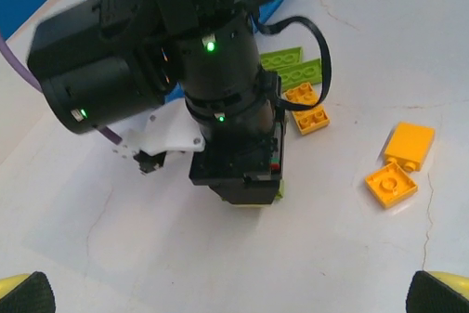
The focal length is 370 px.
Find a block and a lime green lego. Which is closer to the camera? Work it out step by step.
Block: at (410, 142), depth ≈ 32.7 cm
Lime green lego: at (289, 58), depth ≈ 46.9 cm
Comparison: 32.7 < 46.9
Closer: block
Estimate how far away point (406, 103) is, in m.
0.37
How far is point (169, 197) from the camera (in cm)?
42.6
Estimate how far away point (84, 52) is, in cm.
19.7
